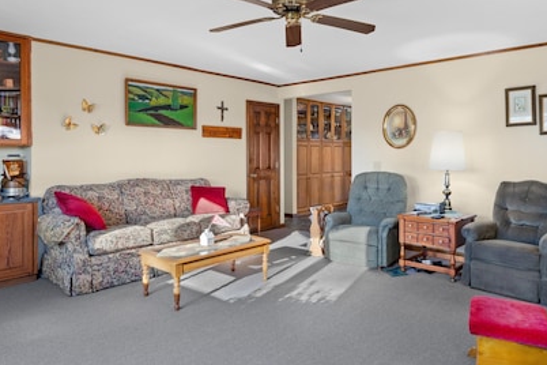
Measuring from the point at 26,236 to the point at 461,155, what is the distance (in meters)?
4.56

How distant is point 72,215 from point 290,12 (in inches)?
111

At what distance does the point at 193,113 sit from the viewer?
593cm

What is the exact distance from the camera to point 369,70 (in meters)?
5.69

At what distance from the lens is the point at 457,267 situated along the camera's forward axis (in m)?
4.47

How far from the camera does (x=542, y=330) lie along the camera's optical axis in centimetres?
220

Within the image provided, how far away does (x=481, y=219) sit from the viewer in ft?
14.7

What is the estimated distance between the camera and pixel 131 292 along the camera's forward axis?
410cm

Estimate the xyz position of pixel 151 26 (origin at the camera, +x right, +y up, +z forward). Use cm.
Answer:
(-113, 147, 399)

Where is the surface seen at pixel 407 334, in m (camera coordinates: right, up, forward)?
(0.97, -1.09, 3.03)

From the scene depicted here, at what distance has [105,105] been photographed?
5.11 metres

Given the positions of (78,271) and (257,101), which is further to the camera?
(257,101)

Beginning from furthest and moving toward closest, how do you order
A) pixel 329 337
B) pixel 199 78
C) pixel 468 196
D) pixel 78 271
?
pixel 199 78
pixel 468 196
pixel 78 271
pixel 329 337

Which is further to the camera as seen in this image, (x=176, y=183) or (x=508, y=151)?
(x=176, y=183)

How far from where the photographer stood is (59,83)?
15.6ft

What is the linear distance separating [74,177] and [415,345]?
13.0 feet

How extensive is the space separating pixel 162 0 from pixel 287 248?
350 centimetres

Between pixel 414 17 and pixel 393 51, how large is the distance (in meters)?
1.18

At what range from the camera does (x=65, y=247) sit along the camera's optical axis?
4121mm

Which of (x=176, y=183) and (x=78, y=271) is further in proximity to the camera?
(x=176, y=183)

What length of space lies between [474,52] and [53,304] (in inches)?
195

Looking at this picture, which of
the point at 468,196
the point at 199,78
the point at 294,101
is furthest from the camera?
the point at 294,101

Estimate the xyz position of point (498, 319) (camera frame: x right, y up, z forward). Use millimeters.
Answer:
(1272, -767, 2323)
